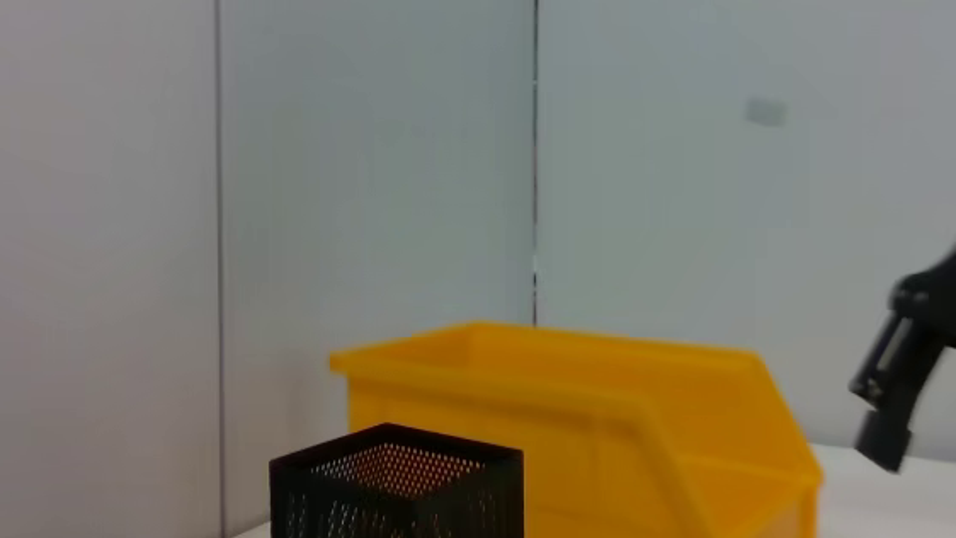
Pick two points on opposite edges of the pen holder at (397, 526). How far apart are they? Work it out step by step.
Real size ≈ 9.7 cm
Edge pixels: (271, 516), (523, 516)
Size in pixels = 523 - 271 = 252 px
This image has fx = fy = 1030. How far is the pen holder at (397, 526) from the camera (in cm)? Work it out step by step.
Depth = focal length · real size / size in pixels = 1030 · 9.7 / 252 = 39.6 cm
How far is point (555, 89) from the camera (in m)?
0.938
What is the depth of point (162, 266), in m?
0.584
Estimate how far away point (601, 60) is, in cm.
91.7
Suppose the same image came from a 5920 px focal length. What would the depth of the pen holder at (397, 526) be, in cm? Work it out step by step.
Depth = focal length · real size / size in pixels = 5920 · 9.7 / 252 = 227.9 cm
